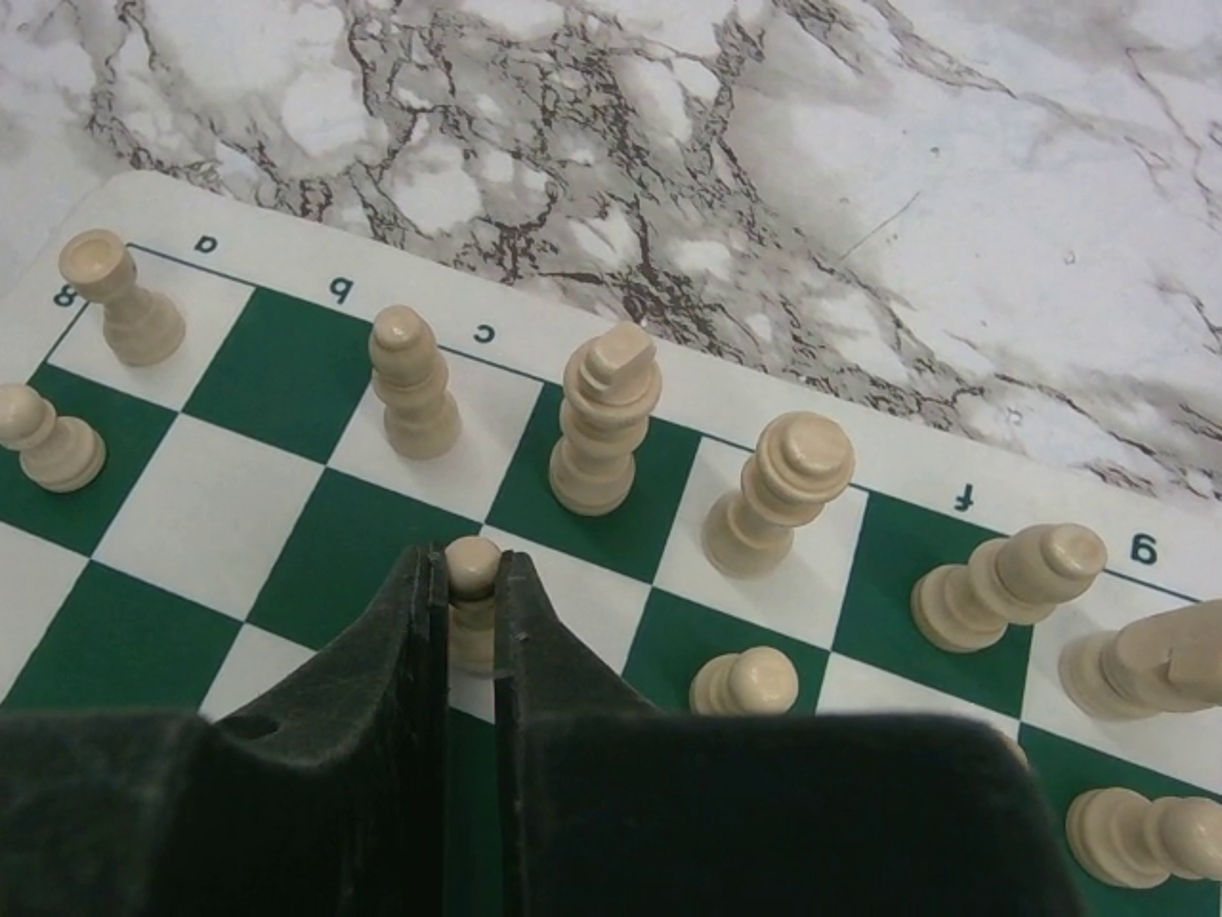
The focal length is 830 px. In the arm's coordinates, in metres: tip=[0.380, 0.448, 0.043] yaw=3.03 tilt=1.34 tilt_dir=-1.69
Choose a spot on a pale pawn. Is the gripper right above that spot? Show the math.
Pale pawn: pixel (58, 444)
Spot straight below the gripper: (478, 605)
Error right in the picture ≈ -0.088 m
Error up in the picture ≈ 0.031 m
Picture right, in the arm's axes = (cos(yaw), sin(yaw)) = (cos(3.03), sin(3.03)) = (-0.994, 0.111)
Picture up, in the arm's axes = (-sin(yaw), cos(yaw)) = (-0.111, -0.994)
Move = error right × picture right + error up × picture up = -0.088 × (-0.994, 0.111) + 0.031 × (-0.111, -0.994) = (0.084, -0.041) m
New position = tip + move = (0.380, 0.448) + (0.084, -0.041) = (0.464, 0.407) m
Distance to move = √(0.084² + (-0.041)²) = 0.093 m
Lined up (within 0.02 m)? 0.093 ≥ 0.02, so no
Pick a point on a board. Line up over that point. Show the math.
Board: pixel (147, 591)
Spot straight below the gripper: (478, 605)
Error right in the picture ≈ -0.069 m
Error up in the picture ≈ 0.003 m
Picture right, in the arm's axes = (cos(yaw), sin(yaw)) = (cos(3.03), sin(3.03)) = (-0.994, 0.111)
Picture up, in the arm's axes = (-sin(yaw), cos(yaw)) = (-0.111, -0.994)
Move = error right × picture right + error up × picture up = -0.069 × (-0.994, 0.111) + 0.003 × (-0.111, -0.994) = (0.068, -0.011) m
New position = tip + move = (0.380, 0.448) + (0.068, -0.011) = (0.448, 0.437) m
Distance to move = √(0.068² + (-0.011)²) = 0.069 m
Lined up already (within 0.02 m)? 0.069 ≥ 0.02, so no
